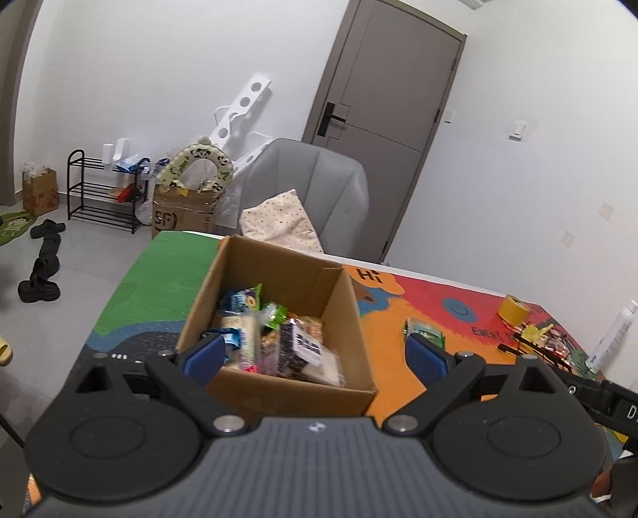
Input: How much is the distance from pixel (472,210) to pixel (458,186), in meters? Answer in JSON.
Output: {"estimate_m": 0.219}
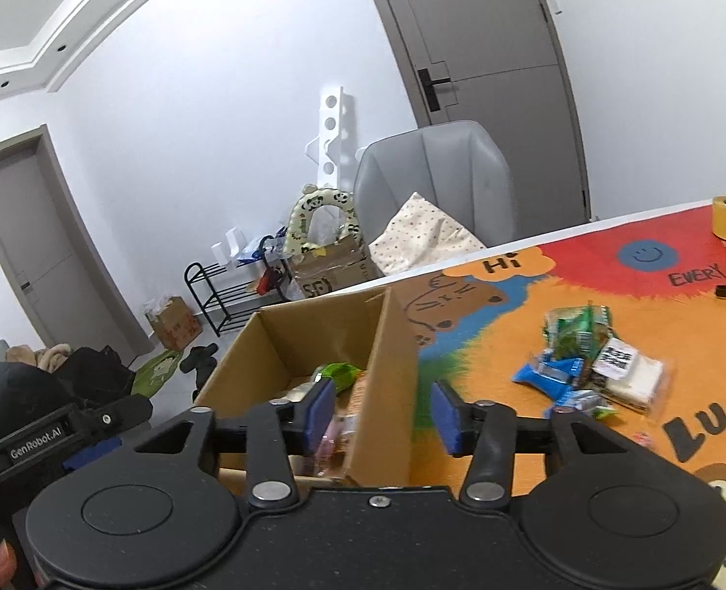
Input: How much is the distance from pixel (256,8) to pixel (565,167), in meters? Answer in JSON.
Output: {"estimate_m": 1.883}
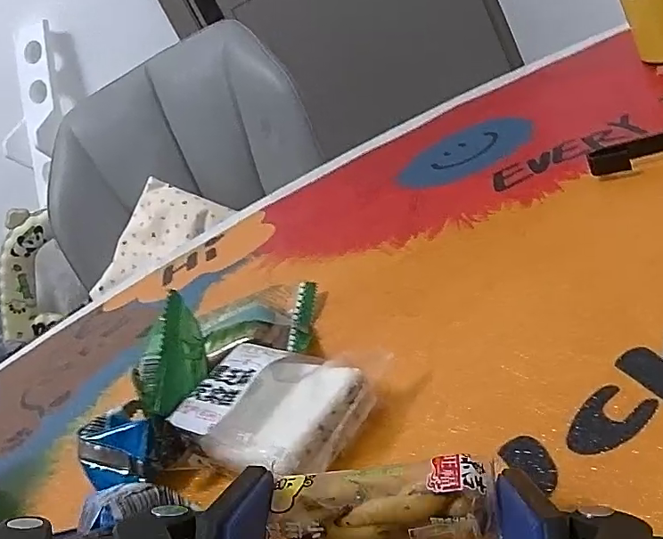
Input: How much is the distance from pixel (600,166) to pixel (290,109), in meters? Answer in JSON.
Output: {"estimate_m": 0.684}
